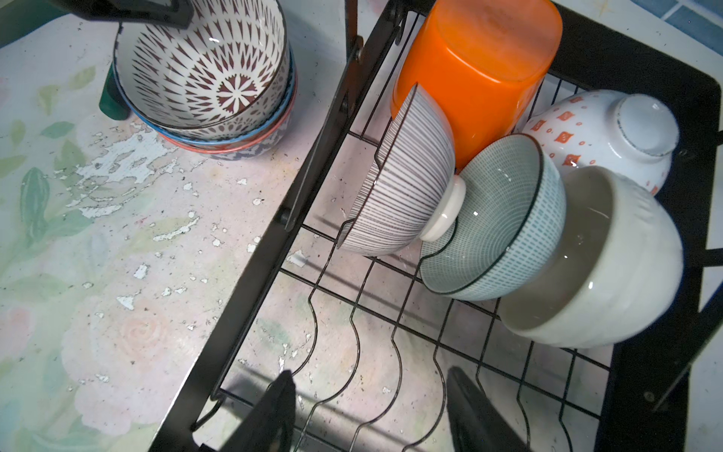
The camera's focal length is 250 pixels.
(1) Answer right or left: which side of the gripper is the dish rack at 638,418 on in the image?
Solution: right
(2) Moving the dish rack at 638,418 horizontally to reach the top bowl at 202,79: right or left?
Solution: left
(3) Would going 10 cm forward leave the gripper's fingertips short of the top bowl at 202,79? (Y/N)
Solution: Y
(4) With respect to the dish rack at 638,418, does the top bowl at 202,79 appear down or up in the frame?
Solution: up
